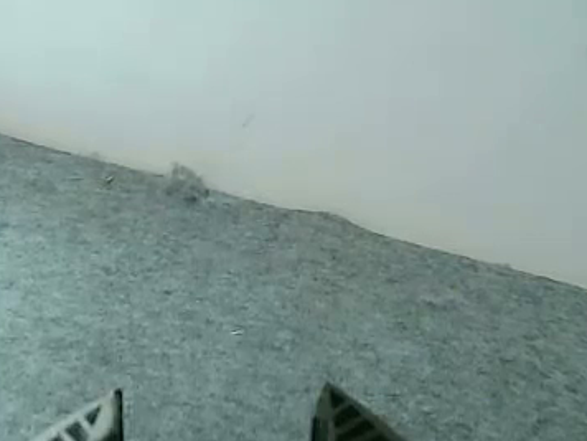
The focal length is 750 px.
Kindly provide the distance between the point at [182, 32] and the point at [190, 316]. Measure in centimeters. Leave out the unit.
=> 20.0
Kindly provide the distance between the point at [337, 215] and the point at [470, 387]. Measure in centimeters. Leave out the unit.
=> 18.0
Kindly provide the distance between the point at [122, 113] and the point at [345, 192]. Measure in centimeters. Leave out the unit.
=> 17.4
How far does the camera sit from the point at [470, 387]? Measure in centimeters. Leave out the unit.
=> 43.4
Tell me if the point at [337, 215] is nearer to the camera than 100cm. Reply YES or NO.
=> YES
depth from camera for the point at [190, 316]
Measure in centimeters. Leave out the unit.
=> 42.6
